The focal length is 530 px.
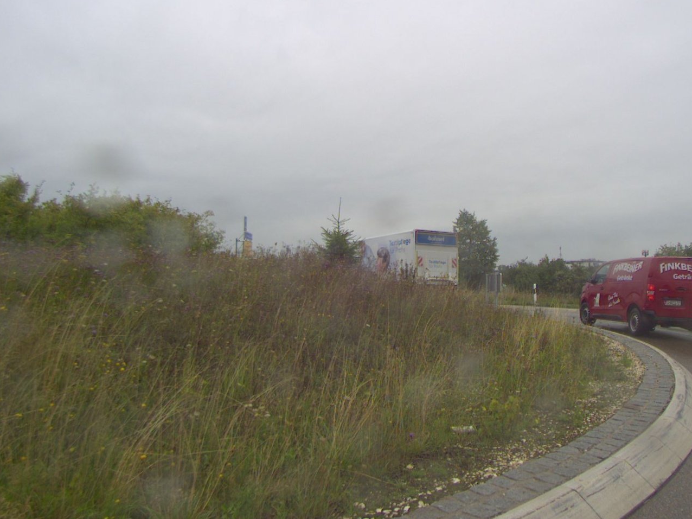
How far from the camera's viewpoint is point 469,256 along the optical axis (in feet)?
122

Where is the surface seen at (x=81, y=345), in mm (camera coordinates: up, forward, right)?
(-816, 5409, -2608)

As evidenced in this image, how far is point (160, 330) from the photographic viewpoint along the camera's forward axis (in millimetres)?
5948

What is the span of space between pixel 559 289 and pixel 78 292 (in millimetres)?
30808

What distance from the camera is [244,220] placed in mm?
35791

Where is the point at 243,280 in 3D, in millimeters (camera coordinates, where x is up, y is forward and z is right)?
(-263, 6982, -1315)

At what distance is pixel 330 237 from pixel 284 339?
612 cm

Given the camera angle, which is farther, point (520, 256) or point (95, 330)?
point (520, 256)

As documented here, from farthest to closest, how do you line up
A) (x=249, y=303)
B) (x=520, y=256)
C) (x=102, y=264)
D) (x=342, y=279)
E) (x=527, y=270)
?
(x=520, y=256) > (x=527, y=270) > (x=342, y=279) > (x=102, y=264) > (x=249, y=303)

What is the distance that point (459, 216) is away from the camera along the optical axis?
38.5 m

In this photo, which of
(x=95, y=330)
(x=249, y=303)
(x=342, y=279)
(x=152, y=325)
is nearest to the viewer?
(x=95, y=330)

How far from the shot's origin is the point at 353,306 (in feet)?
24.2

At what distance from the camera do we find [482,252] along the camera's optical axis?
127 ft

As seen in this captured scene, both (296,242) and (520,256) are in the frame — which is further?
(520,256)

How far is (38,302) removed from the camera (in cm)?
578

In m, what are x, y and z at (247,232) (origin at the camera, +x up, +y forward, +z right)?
(1.75, 36.77, -6.72)

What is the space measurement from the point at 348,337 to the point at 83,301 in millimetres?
3225

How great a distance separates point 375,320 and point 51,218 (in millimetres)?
7073

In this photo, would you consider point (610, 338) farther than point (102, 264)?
Yes

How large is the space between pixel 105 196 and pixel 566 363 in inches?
367

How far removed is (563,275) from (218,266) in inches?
1175

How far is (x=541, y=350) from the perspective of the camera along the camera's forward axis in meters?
7.25

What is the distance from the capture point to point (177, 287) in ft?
23.5
